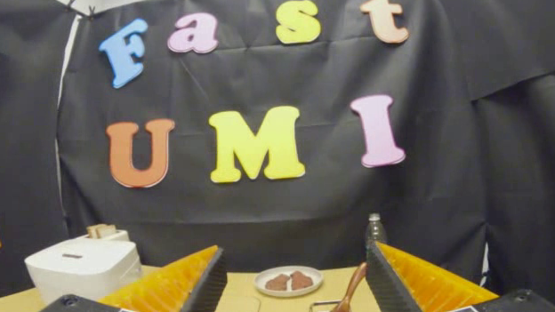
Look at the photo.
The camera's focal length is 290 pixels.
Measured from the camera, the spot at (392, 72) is 107.1 cm away.
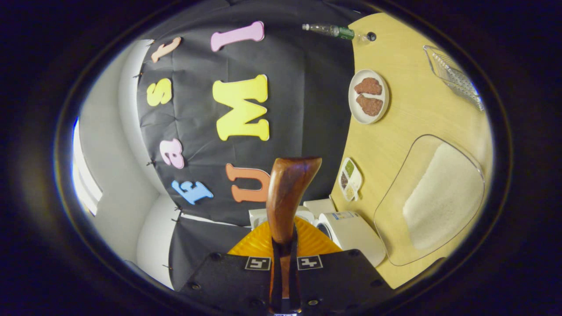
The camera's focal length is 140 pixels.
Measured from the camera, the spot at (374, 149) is 40.1 cm away.
